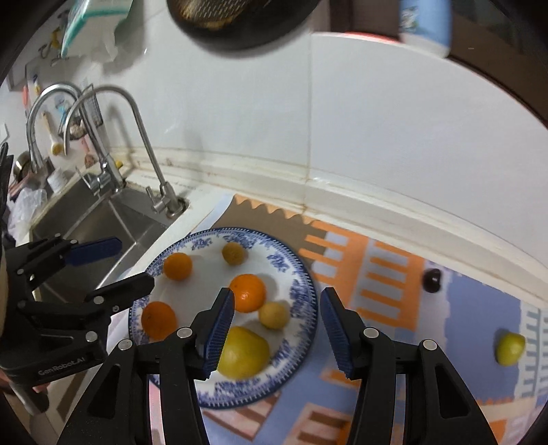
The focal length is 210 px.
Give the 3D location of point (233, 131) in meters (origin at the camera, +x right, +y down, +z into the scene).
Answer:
(-0.067, -0.159, 0.289)

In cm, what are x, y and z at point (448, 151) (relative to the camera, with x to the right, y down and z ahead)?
(19.2, -9.5, 16.3)

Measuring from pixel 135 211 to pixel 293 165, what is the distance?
33.7 cm

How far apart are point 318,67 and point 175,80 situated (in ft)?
0.785

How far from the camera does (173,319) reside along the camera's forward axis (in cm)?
18.6

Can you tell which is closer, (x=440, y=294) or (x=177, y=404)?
(x=177, y=404)

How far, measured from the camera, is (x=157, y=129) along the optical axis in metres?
0.354

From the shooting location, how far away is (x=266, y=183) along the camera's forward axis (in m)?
0.316

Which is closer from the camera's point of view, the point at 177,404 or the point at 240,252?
the point at 177,404

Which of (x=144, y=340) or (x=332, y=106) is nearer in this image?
(x=144, y=340)

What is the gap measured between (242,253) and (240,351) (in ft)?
0.400

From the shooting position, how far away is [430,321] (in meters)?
0.181

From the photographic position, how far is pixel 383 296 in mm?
211

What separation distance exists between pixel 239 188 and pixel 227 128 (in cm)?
10.6

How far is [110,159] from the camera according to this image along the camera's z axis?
0.383m

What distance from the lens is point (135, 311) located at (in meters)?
0.196

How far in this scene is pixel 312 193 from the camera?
11.38 inches

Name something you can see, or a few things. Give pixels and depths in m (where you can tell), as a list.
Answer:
- blue-and-white plate [294,356]: 0.167 m
- dark round fruit [431,280]: 0.195 m
- green-yellow fruit [510,348]
- large yellow fruit [244,352]: 0.143 m
- steel sink [88,237]
- white tiled wall [376,136]: 0.203 m
